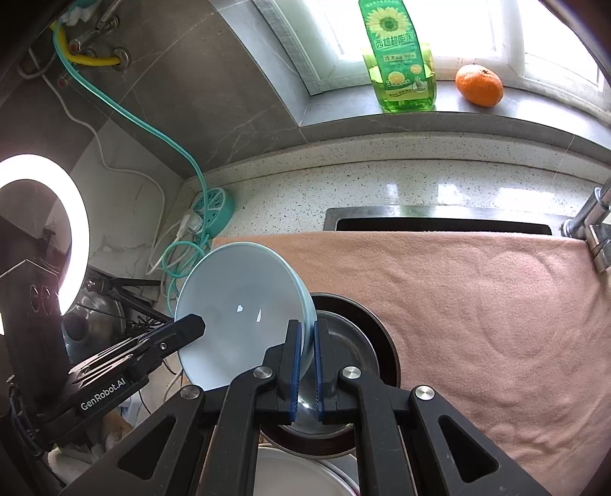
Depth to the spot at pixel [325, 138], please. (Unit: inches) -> 13.7 inches
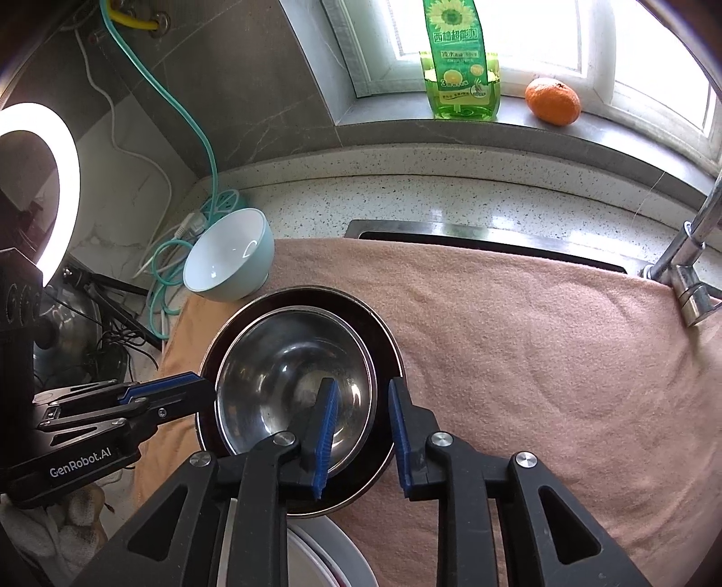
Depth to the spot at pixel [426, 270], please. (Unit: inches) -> 9.6 inches
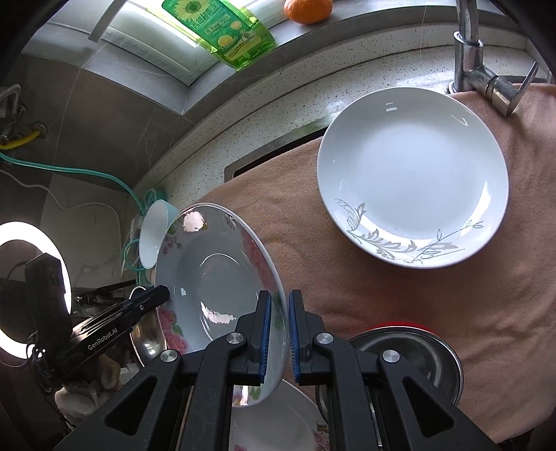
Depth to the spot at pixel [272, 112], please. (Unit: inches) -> 12.5 inches
